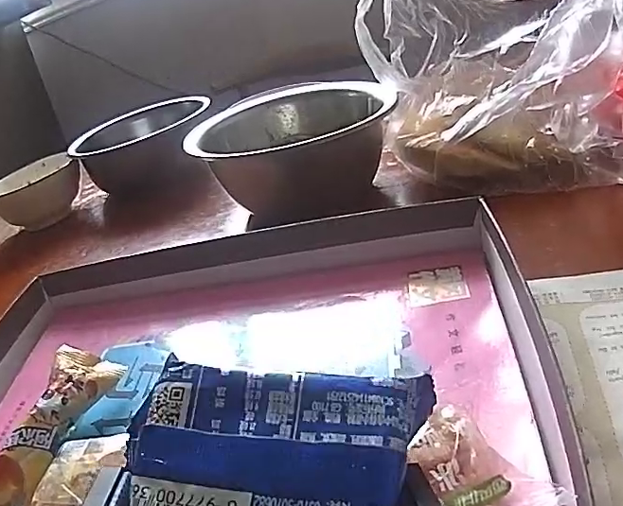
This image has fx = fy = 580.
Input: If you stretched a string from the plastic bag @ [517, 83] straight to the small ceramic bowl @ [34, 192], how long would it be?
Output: 468 millimeters
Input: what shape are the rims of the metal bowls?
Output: round
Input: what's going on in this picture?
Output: a shallow open box with a pink inside holds some packaged snacks on a reddish-brown table, with two metal bowls, a smaller pale bowl and a clear plastic bag behind it.
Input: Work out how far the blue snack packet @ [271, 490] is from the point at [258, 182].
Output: 333 millimeters
